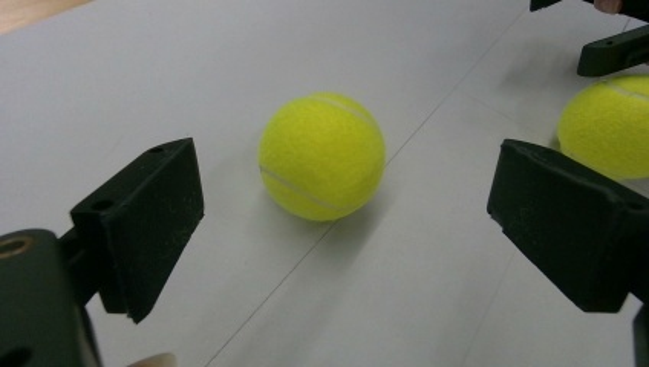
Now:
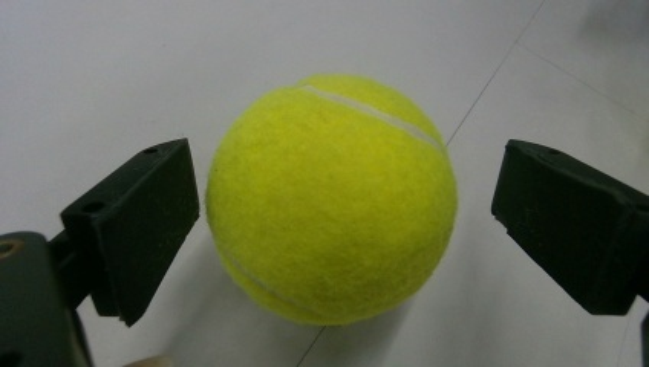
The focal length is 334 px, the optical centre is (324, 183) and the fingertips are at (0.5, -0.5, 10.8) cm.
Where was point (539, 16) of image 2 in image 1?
[473, 72]
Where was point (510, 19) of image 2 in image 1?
[452, 73]
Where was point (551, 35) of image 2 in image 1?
[481, 84]
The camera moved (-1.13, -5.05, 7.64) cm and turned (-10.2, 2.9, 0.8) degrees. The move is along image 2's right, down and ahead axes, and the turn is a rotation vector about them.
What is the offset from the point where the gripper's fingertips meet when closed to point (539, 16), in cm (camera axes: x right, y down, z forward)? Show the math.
In image 1: (473, 72)
Lens distortion: small
With the camera's turn undone = (473, 72) rotated by (10.2, -2.9, -0.8) degrees = (462, 2)
Disparity in x = 462 - 539 = -77 px
Pixels from centre = 462 - 324 = 138 px
Depth = (focal length * move right - pixels from centre * move ahead) / disparity = (334 * (-1.13) - 138 * 7.64) / (-77) = (-377.42 - 1054.32) / (-77) = -1431.74 / (-77) = 18.6 cm
Right of the camera ~ 12.1 cm
Down from the camera ~ -9.5 cm
Offset = (right, down, depth) - fingertips = (12.1, -9.5, 18.6) - (0.5, -0.5, 10.8) = (11.6, -9.0, 7.8) cm
Between the fingers? no
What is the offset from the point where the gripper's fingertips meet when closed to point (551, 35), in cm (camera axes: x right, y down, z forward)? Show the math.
In image 1: (481, 84)
Lens distortion: small
With the camera's turn undone = (481, 84) rotated by (10.2, -2.9, -0.8) degrees = (469, 16)
Disparity in x = 469 - 551 = -82 px
Pixels from centre = 469 - 324 = 145 px
Depth = (focal length * move right - pixels from centre * move ahead) / disparity = (334 * (-1.13) - 145 * 7.64) / (-82) = (-377.42 - 1107.8) / (-82) = -1485.22 / (-82) = 18.1 cm
Right of the camera ~ 12.5 cm
Down from the camera ~ -8.2 cm
Offset = (right, down, depth) - fingertips = (12.5, -8.2, 18.1) - (0.5, -0.5, 10.8) = (12.0, -7.7, 7.3) cm
Between the fingers? no
